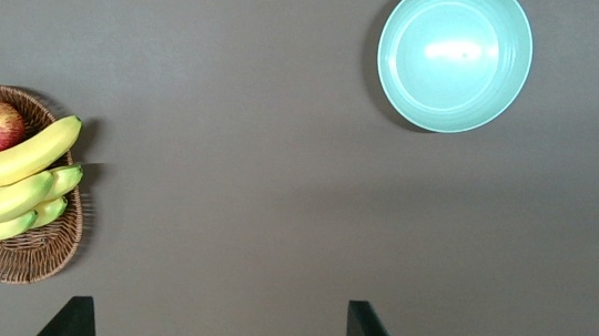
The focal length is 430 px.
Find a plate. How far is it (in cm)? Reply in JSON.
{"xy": [456, 46], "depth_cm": 56.5}
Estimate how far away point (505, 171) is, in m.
0.60
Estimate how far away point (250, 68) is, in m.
0.58
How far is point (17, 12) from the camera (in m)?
0.57
